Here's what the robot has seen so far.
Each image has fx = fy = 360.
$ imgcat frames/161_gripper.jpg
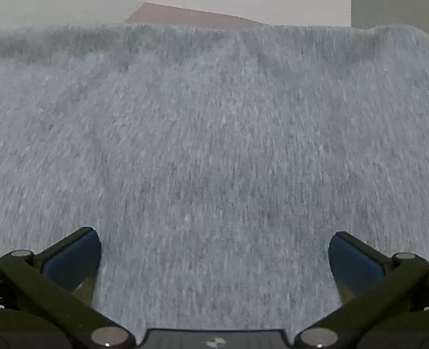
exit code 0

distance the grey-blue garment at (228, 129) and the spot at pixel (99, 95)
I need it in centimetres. 7.8cm
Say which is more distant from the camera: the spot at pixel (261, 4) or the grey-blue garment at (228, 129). The spot at pixel (261, 4)
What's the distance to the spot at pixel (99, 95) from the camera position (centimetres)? 19.4cm
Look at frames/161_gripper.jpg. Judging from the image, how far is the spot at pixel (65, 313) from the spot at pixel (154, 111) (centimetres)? 13.9cm
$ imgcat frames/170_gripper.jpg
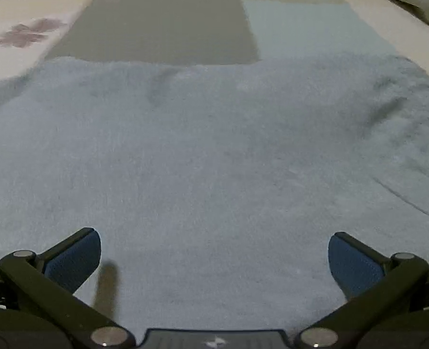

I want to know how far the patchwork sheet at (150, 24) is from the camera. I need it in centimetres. 40.9cm
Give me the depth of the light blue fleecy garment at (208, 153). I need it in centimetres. 21.8cm
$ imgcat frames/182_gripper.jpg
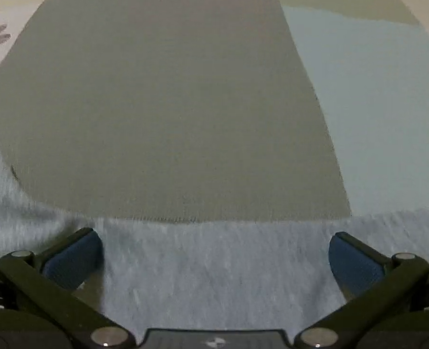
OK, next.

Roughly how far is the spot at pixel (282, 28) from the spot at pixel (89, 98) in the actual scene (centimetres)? 17.4cm
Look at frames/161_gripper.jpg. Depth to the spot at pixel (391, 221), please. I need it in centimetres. 15.0cm
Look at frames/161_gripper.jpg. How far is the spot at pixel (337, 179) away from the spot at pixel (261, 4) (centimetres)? 18.2cm
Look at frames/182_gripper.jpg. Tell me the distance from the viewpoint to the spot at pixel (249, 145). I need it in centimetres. 19.4cm
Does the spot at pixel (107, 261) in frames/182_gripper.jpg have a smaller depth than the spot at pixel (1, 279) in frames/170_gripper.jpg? Nope
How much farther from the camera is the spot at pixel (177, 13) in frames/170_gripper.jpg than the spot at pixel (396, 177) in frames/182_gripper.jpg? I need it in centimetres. 24.9cm
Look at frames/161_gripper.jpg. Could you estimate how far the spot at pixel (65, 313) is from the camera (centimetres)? 6.3cm
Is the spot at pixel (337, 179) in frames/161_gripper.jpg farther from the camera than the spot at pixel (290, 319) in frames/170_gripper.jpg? Yep
